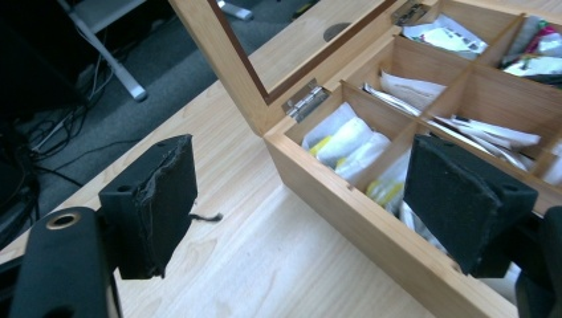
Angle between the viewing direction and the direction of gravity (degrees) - 36°
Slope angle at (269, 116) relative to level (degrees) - 67°
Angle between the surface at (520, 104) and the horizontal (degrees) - 85°
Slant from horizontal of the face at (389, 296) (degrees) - 0°
